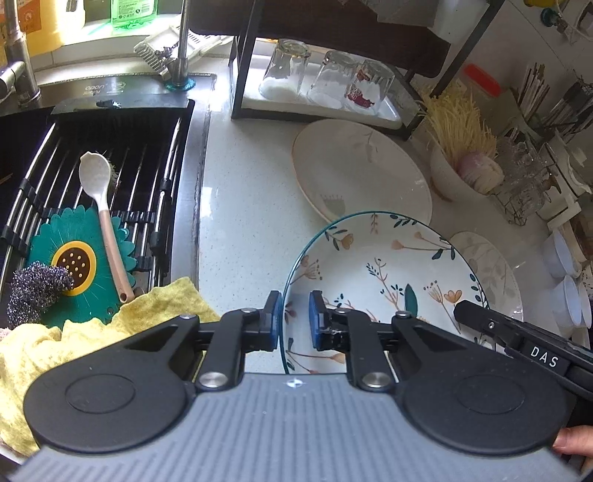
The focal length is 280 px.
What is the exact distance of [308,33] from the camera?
31.1 centimetres

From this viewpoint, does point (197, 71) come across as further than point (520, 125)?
No

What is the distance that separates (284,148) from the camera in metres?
0.333

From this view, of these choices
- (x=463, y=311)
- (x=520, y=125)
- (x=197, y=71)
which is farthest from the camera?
(x=520, y=125)

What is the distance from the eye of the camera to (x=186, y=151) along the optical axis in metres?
0.292

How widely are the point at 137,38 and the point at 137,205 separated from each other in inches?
11.70

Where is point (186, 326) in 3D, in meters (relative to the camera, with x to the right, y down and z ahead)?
(-0.037, 0.032, 0.086)

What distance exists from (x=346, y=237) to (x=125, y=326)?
21.2 cm

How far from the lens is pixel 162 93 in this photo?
0.328 metres

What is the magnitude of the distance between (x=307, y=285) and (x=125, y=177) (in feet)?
1.046

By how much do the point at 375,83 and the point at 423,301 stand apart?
334 millimetres

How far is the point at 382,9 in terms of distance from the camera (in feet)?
0.769

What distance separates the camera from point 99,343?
18.3 centimetres

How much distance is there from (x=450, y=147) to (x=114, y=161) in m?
0.480

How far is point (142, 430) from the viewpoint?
0.038 m

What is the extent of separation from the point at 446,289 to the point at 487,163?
21.0cm

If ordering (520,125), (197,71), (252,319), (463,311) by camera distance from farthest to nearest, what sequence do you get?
(520,125)
(197,71)
(463,311)
(252,319)

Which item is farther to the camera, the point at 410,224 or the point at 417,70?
the point at 417,70

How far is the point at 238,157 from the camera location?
0.307 m

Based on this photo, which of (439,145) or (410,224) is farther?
(439,145)

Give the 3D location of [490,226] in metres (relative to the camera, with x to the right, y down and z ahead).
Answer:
(0.340, -0.011, 0.401)

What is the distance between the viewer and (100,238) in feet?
0.926

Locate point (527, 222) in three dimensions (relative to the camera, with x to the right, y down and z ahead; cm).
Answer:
(53.0, -2.5, 47.3)
